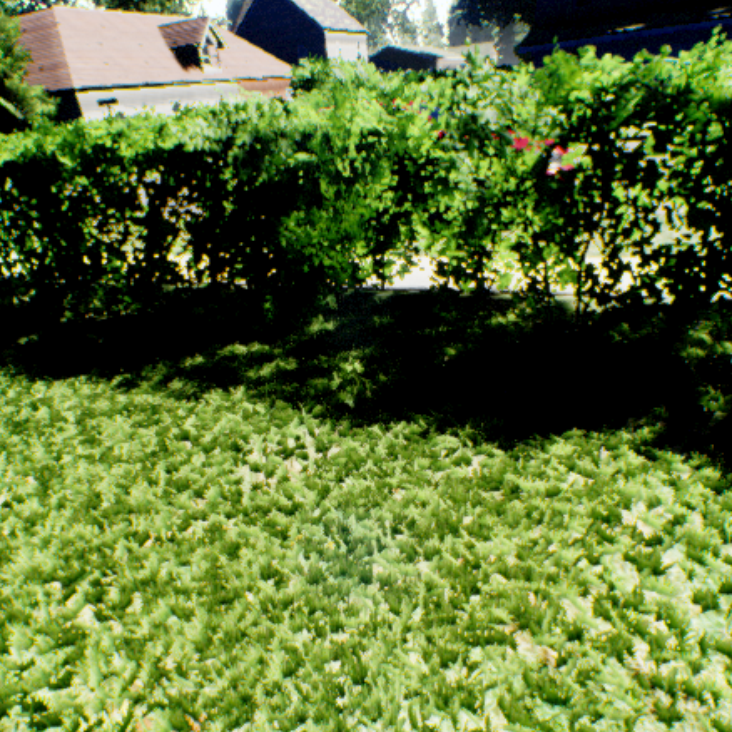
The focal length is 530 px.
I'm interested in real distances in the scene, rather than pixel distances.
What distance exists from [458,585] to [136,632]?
132 centimetres

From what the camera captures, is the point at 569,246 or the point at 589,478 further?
the point at 569,246

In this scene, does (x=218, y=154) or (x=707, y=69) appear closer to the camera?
(x=707, y=69)

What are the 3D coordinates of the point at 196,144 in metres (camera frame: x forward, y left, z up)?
(4.32, 1.32, 1.69)

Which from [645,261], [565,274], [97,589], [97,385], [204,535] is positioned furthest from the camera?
[565,274]

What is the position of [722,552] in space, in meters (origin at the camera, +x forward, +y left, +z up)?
(2.24, -1.52, -0.80)

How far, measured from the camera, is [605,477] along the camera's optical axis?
2.64 meters

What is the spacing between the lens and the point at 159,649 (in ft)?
6.45

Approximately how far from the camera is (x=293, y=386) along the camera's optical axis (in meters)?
3.91

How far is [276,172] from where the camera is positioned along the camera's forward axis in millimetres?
4519

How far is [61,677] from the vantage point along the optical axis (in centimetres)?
189

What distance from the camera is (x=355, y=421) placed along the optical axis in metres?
3.34

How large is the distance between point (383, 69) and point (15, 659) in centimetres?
7071

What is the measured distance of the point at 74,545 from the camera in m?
2.58

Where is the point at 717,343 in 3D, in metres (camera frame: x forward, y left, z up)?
(3.96, -2.53, 0.14)

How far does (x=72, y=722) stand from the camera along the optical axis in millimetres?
1758

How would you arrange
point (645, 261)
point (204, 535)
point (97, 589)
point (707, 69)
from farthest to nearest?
point (645, 261), point (707, 69), point (204, 535), point (97, 589)

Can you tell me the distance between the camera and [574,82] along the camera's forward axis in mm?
3481

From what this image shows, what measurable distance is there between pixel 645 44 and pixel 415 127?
35.7 m

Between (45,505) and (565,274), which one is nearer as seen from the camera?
(45,505)

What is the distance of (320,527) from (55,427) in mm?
2229

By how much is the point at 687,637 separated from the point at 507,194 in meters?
3.65

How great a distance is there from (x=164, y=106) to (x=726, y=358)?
38.3 m
